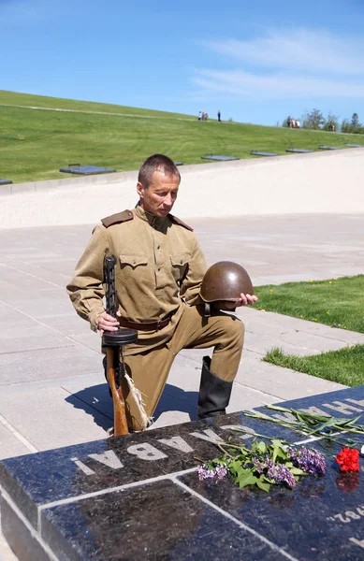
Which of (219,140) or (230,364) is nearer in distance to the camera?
(230,364)

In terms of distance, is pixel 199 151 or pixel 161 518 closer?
pixel 161 518

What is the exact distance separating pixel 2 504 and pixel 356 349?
13.3ft

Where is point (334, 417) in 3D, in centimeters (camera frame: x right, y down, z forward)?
(84, 76, 374)

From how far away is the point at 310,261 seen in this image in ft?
40.2

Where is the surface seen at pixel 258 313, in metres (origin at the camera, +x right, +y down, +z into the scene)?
(0.91, 0.39, 8.05)

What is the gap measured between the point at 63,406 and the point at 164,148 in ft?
85.6

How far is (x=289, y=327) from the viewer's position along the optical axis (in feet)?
24.0

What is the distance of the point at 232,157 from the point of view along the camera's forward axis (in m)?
27.3

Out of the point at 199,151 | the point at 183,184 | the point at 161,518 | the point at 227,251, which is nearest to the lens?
the point at 161,518

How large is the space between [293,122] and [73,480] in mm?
50652

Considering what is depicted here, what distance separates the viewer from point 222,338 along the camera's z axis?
411cm

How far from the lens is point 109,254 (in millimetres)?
3885

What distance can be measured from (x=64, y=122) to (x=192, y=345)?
3235 centimetres

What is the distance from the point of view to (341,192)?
88.2 feet

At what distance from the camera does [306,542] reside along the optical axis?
8.02 feet

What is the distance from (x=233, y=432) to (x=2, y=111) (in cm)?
3587

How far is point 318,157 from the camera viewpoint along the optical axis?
93.9 feet

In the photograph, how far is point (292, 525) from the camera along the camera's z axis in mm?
2559

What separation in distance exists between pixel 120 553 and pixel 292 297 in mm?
6646

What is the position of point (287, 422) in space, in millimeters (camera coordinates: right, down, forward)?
(561, 752, 3600)

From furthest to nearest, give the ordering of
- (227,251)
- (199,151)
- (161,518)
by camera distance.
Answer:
1. (199,151)
2. (227,251)
3. (161,518)

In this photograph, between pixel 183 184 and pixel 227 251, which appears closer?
pixel 227 251
